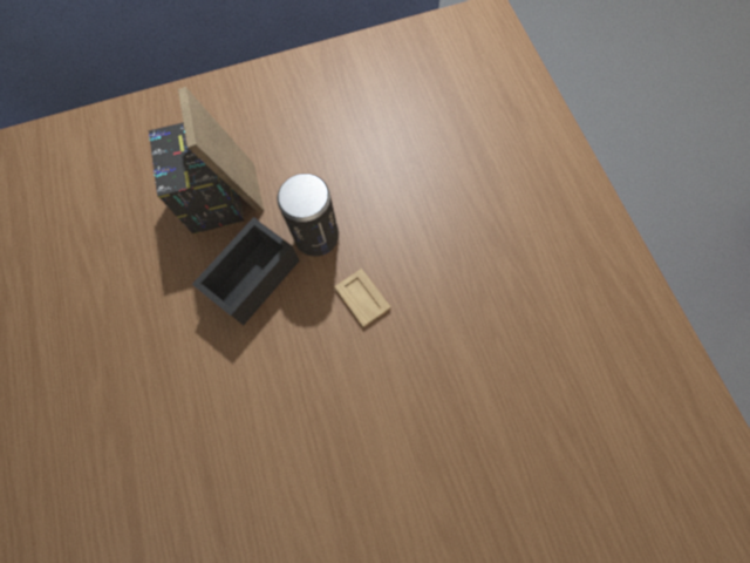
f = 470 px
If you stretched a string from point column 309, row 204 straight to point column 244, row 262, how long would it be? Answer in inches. 6.3 inches
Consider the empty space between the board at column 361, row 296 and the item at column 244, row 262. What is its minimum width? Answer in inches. 2.6 inches
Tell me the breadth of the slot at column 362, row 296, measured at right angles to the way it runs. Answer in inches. 0.9 inches
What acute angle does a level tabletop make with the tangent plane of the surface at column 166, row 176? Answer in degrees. 0 degrees
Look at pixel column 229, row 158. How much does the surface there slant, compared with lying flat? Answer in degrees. 79 degrees
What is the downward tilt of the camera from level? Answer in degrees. 71 degrees
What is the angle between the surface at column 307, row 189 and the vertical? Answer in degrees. 90 degrees
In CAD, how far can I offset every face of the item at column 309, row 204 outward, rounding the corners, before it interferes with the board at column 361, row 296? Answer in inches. 1.9 inches
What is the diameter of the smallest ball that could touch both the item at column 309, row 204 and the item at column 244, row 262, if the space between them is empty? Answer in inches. 0.4 inches
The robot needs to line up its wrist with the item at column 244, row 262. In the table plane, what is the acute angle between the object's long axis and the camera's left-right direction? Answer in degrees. 53 degrees
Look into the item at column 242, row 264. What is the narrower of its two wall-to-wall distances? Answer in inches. 2.1 inches
